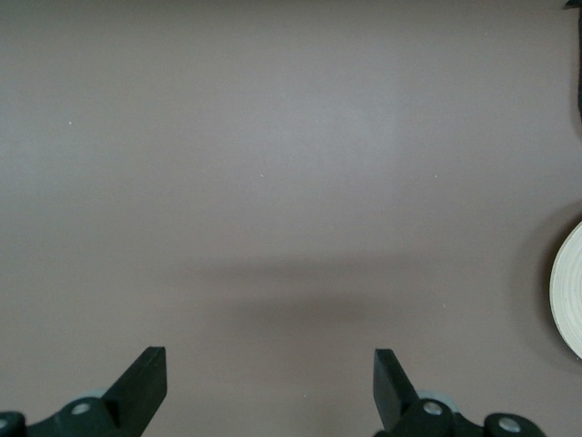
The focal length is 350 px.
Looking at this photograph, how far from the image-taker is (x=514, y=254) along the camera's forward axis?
570 millimetres

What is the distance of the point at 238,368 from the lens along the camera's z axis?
24.26 inches

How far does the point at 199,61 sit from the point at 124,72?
129 millimetres

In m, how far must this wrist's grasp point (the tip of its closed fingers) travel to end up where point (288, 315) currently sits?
0.45

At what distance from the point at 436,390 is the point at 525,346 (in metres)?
0.16

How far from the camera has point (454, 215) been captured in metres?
0.57

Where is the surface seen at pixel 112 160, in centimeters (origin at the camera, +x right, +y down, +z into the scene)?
(-30.8, -10.5, 59.5)

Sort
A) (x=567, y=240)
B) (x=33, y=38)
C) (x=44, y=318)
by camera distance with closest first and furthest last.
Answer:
(x=567, y=240)
(x=33, y=38)
(x=44, y=318)

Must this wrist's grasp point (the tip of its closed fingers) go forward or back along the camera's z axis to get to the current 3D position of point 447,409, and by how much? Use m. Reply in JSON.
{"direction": "back", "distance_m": 0.061}

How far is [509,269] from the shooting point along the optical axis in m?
0.57

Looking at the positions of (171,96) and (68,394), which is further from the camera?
(68,394)

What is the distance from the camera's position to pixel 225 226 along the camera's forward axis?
23.35 inches

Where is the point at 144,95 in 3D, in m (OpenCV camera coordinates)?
(-0.248, -0.211, 0.580)

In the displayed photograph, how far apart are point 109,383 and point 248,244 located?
0.37 metres

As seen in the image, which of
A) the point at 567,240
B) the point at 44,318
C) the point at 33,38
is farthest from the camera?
the point at 44,318

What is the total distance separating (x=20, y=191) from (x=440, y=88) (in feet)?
2.39

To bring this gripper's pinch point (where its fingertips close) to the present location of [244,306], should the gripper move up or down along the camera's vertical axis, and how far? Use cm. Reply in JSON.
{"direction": "down", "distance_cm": 8.1}

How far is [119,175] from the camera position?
0.60 metres

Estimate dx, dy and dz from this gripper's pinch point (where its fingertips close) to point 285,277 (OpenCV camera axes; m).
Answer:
(-0.003, 0.030, 0.430)

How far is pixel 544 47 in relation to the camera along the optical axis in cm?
53.7

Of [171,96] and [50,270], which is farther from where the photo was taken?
[50,270]

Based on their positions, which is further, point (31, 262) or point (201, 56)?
point (31, 262)

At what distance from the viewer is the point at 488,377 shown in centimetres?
59.1

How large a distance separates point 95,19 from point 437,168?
608mm

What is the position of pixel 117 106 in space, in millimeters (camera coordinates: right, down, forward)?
(-294, -193, 585)

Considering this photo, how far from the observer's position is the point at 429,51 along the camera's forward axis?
54.7 centimetres
